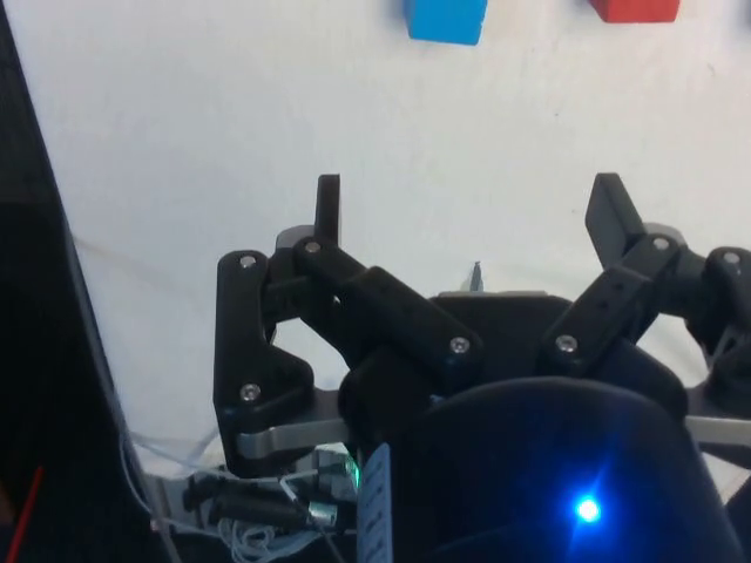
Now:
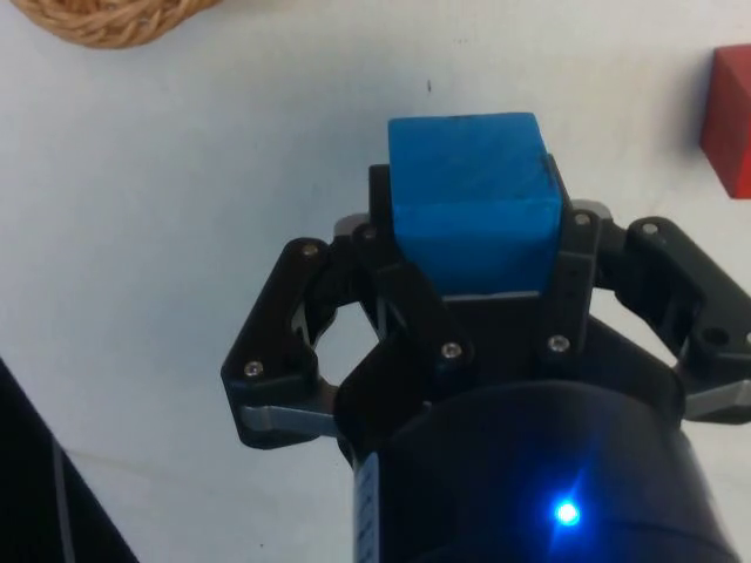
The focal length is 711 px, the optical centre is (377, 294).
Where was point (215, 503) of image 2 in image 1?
[191, 302]
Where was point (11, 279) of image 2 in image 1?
[73, 60]
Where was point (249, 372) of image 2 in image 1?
moved
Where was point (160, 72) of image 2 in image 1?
out of view
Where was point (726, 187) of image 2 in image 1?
[600, 15]
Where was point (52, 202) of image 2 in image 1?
out of view
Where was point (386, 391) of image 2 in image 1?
moved
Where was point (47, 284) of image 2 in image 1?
[102, 67]
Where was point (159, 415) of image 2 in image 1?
[164, 206]
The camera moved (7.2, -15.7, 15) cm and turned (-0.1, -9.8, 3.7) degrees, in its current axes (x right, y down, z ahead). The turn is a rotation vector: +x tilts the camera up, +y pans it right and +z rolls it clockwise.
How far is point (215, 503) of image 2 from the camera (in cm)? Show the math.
In image 1: (191, 302)
Lens distortion: small
Corrected for the turn = (191, 302) rotated by (0.1, 9.8, -3.7) degrees = (317, 308)
Disparity in y = 308 − 503 = -195 px
Pixels from centre = 308 − 294 = 14 px
Depth = (focal length × move down − pixels from centre × move ahead) ÷ disparity = (711 × (-15.7) − 14 × 15) ÷ (-195) = (-11162.7 − 210) ÷ (-195) = -11372.7 ÷ (-195) = 58.3 cm
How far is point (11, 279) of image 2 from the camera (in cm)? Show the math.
In image 1: (73, 60)
Lens distortion: small
Corrected for the turn = (73, 60) rotated by (0.1, 9.8, -3.7) degrees = (195, 87)
Disparity in y = 87 − 279 = -192 px
Pixels from centre = 87 − 294 = -207 px
Depth = (focal length × move down − pixels from centre × move ahead) ÷ disparity = (711 × (-15.7) − (-207) × 15) ÷ (-192) = (-11162.7 − (-3105)) ÷ (-192) = -8057.7 ÷ (-192) = 42.0 cm
